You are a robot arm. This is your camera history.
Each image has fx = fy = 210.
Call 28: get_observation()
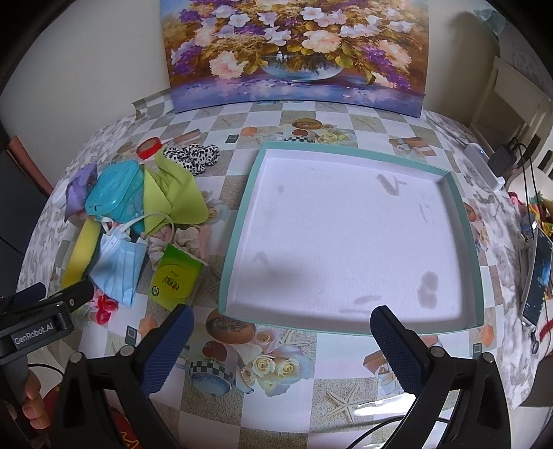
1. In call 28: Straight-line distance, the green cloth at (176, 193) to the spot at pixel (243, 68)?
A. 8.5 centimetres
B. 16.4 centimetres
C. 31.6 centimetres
C
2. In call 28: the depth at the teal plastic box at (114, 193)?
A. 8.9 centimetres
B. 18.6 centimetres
B
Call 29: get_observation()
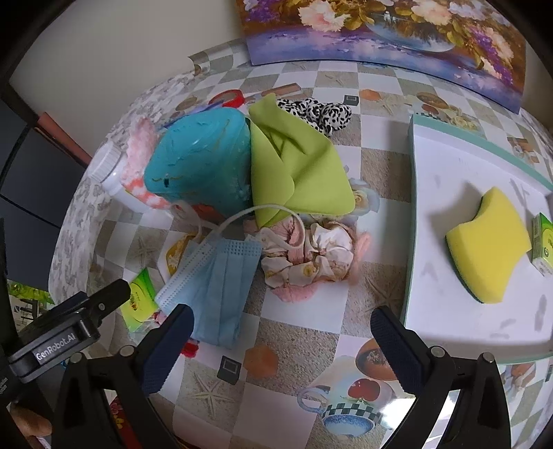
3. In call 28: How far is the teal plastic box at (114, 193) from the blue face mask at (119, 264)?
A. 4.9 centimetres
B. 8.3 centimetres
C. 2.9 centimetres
B
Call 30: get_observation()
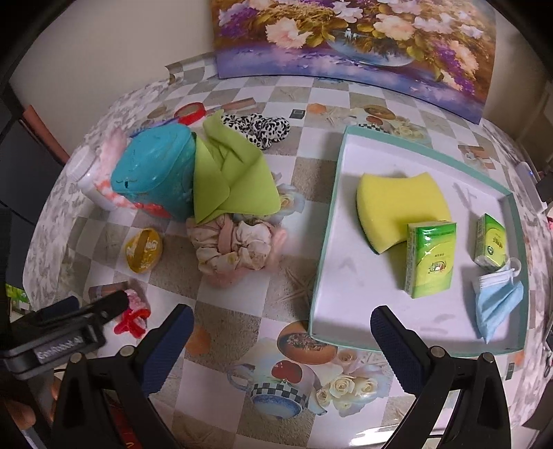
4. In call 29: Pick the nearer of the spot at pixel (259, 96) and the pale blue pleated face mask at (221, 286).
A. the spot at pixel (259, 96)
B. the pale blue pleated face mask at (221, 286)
B
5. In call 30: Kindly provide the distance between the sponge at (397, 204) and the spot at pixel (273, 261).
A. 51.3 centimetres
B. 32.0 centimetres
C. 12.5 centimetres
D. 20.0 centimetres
C
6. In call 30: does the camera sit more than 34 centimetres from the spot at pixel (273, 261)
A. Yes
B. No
B
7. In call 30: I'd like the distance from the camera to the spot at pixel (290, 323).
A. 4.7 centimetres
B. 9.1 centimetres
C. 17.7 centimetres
C
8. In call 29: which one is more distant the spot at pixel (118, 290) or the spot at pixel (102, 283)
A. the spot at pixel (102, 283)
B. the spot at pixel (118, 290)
A
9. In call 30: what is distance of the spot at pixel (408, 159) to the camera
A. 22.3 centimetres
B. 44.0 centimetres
A
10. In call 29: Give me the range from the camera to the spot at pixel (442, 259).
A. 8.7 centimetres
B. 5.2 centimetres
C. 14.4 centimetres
C
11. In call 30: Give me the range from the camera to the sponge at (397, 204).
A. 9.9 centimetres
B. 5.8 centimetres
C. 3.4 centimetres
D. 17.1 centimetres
D
